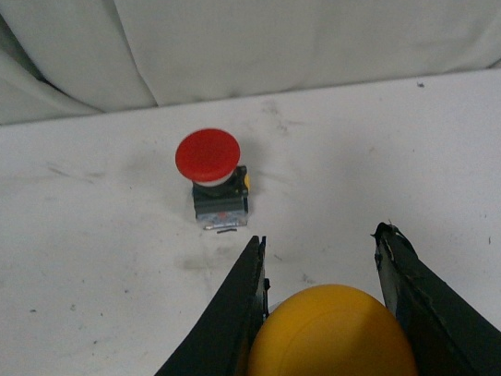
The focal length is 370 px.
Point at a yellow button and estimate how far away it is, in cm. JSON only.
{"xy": [331, 335], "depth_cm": 7.0}
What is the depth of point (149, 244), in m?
0.264
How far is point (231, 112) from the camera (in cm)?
33.5
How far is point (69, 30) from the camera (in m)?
0.244
